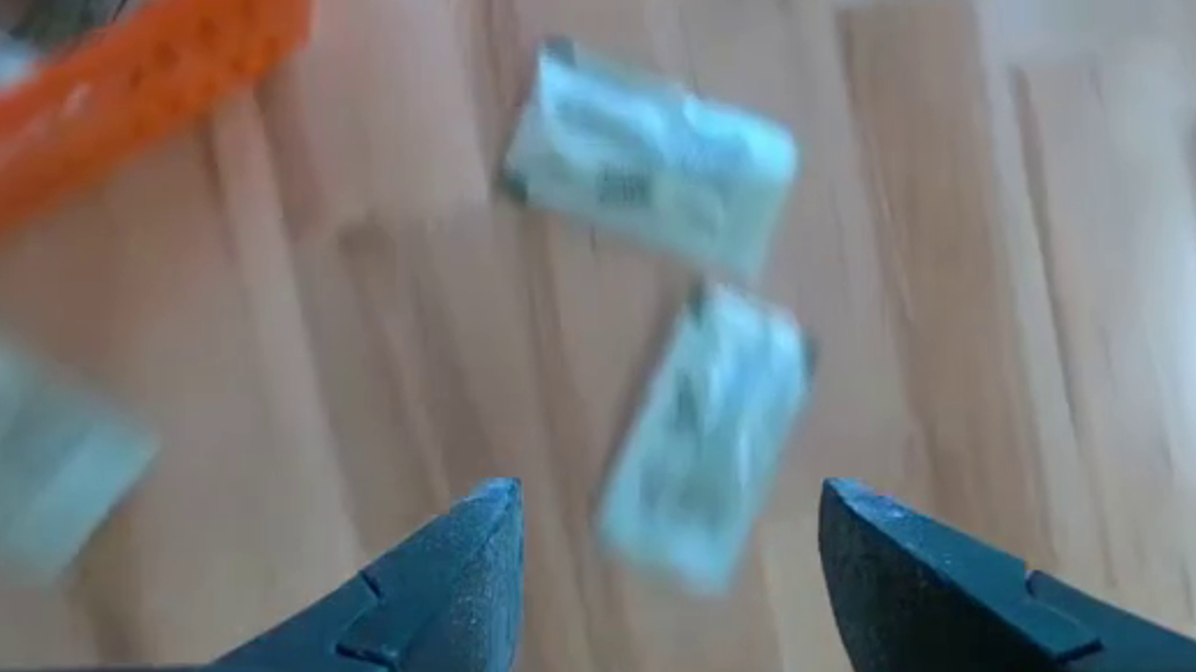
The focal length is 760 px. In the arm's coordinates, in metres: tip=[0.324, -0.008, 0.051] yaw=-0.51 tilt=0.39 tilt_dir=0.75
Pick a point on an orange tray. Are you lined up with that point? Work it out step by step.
Orange tray: at (38, 140)
Where the gripper would land: (622, 464)
Gap right in the picture ≈ -0.096 m
Gap up in the picture ≈ 0.055 m
Picture right, in the arm's axes = (cos(yaw), sin(yaw)) = (cos(-0.51), sin(-0.51)) = (0.873, -0.488)
Picture up, in the arm's axes = (-sin(yaw), cos(yaw)) = (0.488, 0.873)
Move = gap right × picture right + gap up × picture up = -0.096 × (0.873, -0.488) + 0.055 × (0.488, 0.873) = (-0.057, 0.095) m
New position = tip + move = (0.324, -0.008) + (-0.057, 0.095) = (0.267, 0.087) m
Distance to move = √((-0.057)² + 0.095²) = 0.111 m
Lined up (within 0.02 m)? 0.111 ≥ 0.02, so no
